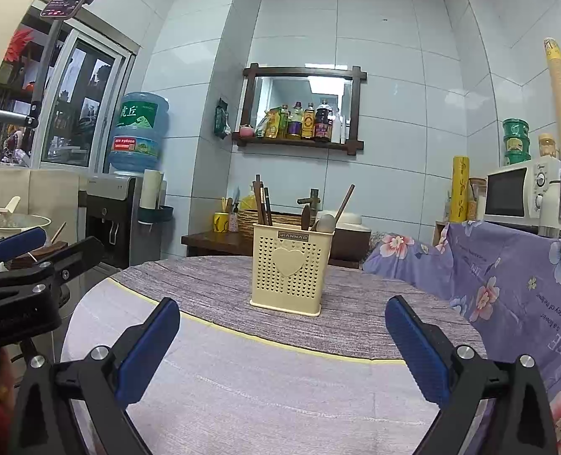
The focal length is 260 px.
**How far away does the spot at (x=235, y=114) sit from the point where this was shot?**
1.482 m

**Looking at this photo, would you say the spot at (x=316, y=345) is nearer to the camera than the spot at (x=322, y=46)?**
yes

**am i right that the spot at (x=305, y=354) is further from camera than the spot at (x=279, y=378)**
yes

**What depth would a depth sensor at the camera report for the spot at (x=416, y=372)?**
0.074 m

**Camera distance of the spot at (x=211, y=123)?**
1.223 m

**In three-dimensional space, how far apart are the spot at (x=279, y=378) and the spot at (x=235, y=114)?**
1.531 m

